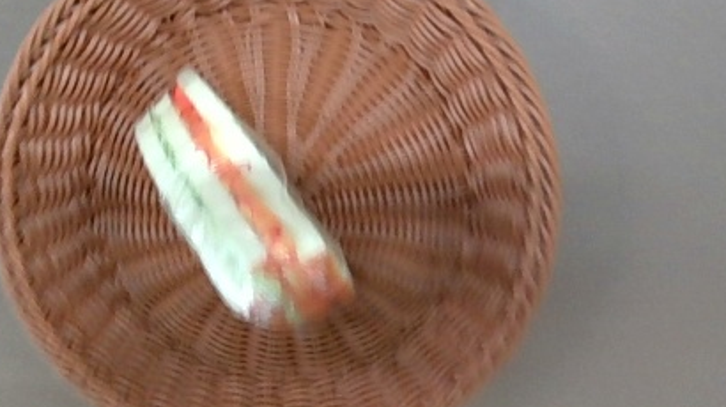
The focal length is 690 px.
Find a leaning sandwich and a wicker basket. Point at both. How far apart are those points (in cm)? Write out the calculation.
Leaning sandwich: at (243, 199), depth ≈ 30.6 cm
Wicker basket: at (473, 324), depth ≈ 37.7 cm
Difference across the image ≈ 13.2 cm
Depth difference = 37.7 - 30.6 = 7.1 cm
Total distance = √(difference across the image² + depth difference²) = √(13.2² + 7.1²) = 15.0 cm
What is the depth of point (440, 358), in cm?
38.6
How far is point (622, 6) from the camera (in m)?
0.37
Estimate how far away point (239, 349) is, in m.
0.41
